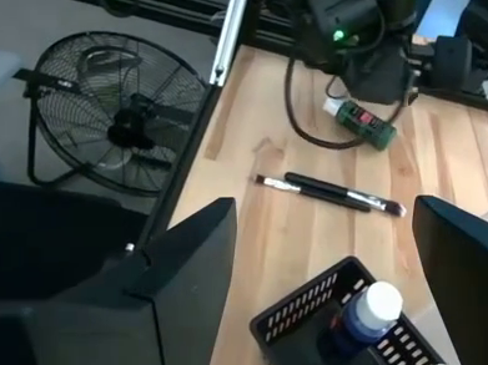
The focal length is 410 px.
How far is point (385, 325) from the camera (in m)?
0.28
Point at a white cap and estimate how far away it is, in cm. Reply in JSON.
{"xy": [380, 305], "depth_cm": 27.6}
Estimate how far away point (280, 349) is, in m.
0.34
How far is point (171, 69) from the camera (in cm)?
106.5
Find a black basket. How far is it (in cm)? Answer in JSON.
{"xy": [288, 327], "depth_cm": 34.0}
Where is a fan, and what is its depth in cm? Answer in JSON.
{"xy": [114, 116], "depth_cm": 113.3}
